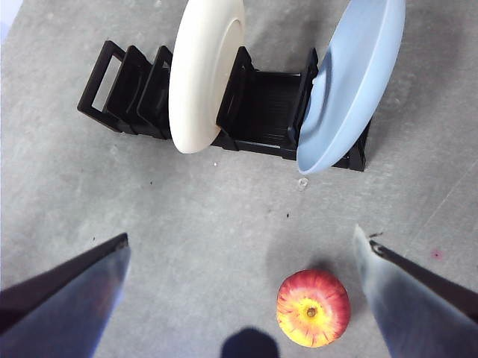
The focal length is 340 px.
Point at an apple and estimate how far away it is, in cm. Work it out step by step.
Location: (312, 298)
Endpoints: (277, 308), (349, 308)
Apparent size = 349 - 277 = 72 px
Real size ≈ 6.7 cm
Distance from the camera = focal length · real size / apparent size = 340 · 6.7 / 72 = 31.6 cm
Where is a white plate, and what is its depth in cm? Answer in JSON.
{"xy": [210, 40], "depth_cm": 30.6}
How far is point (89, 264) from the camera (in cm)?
10.0
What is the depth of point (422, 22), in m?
0.415
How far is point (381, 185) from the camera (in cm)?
37.9
